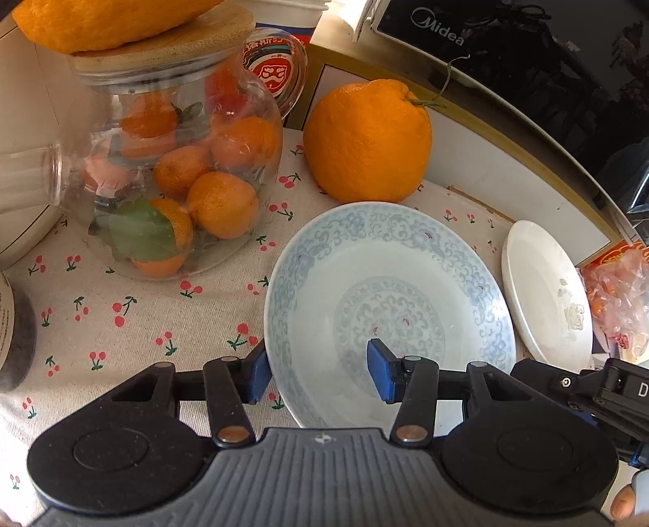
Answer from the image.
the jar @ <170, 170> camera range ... 0.10 m
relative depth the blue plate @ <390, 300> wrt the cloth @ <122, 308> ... 0.05 m
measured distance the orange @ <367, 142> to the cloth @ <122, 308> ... 0.15 m
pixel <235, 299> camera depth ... 0.15 m
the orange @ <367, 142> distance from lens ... 0.15 m
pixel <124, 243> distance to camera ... 0.11 m
